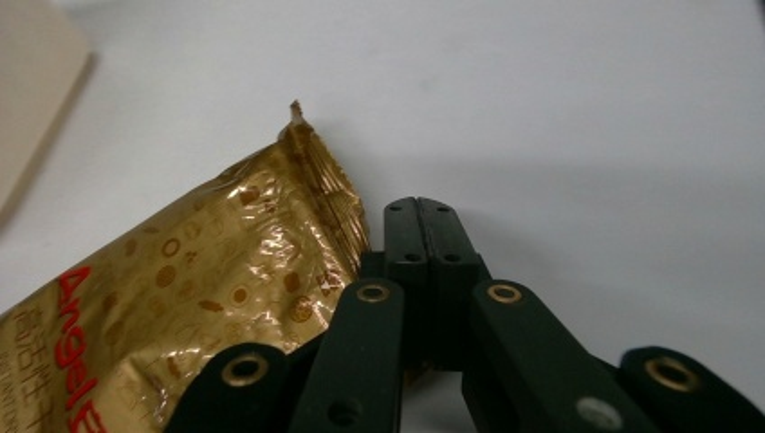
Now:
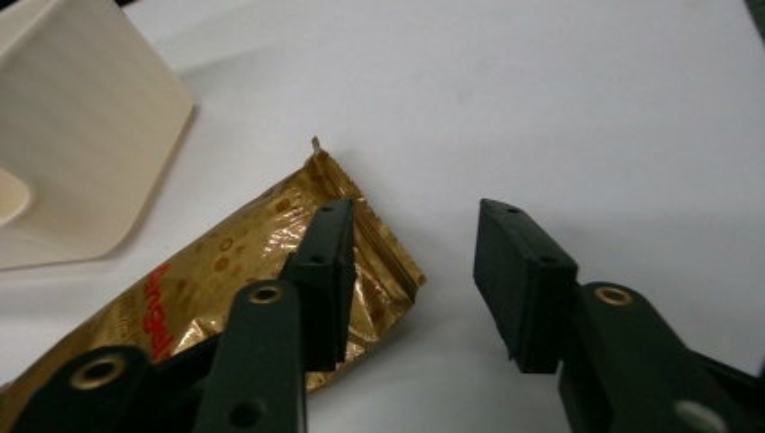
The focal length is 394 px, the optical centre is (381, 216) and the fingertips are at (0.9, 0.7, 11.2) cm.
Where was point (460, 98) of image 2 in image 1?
[422, 85]
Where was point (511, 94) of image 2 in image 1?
[482, 87]
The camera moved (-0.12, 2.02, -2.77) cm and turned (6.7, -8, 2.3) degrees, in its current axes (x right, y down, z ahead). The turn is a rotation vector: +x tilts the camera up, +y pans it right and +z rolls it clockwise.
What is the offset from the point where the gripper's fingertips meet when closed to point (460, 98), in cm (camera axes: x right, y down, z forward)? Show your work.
Match in image 1: (422, 85)
Lens distortion: small
Without the rotation = (422, 85) rotated by (-6.7, 8, -2.3) degrees = (472, 129)
Disparity in y = 129 - 98 = 31 px
Pixels from centre = 129 - 216 = -87 px
Depth = (focal length * move down - pixels from centre * move ahead) / disparity = (394 * 2.02 - (-87) * (-2.77)) / 31 = (795.88 - 240.99) / 31 = 554.89 / 31 = 17.9 cm
Right of the camera = (x - centre x) * depth / focal length = (460 - 381) * 17.9 / 394 = 3.6 cm
Down from the camera = (y - centre y) * depth / focal length = (98 - 216) * 17.9 / 394 = -5.4 cm
From the fingertips = (right, down, depth) - fingertips = (3.6, -5.4, 17.9) - (0.9, 0.7, 11.2) = (2.7, -6.1, 6.7) cm
If I closed now, would that point be between the fingertips? no
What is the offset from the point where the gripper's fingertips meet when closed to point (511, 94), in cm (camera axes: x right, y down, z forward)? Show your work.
Match in image 1: (482, 87)
Lens distortion: small
Without the rotation = (482, 87) rotated by (-6.7, 8, -2.3) degrees = (534, 127)
Disparity in y = 127 - 94 = 33 px
Pixels from centre = 127 - 216 = -89 px
Depth = (focal length * move down - pixels from centre * move ahead) / disparity = (394 * 2.02 - (-89) * (-2.77)) / 33 = (795.88 - 246.53) / 33 = 549.35 / 33 = 16.6 cm
Right of the camera = (x - centre x) * depth / focal length = (511 - 381) * 16.6 / 394 = 5.5 cm
Down from the camera = (y - centre y) * depth / focal length = (94 - 216) * 16.6 / 394 = -5.1 cm
From the fingertips = (right, down, depth) - fingertips = (5.5, -5.1, 16.6) - (0.9, 0.7, 11.2) = (4.6, -5.8, 5.4) cm
If I closed now, would that point be between the fingertips? no
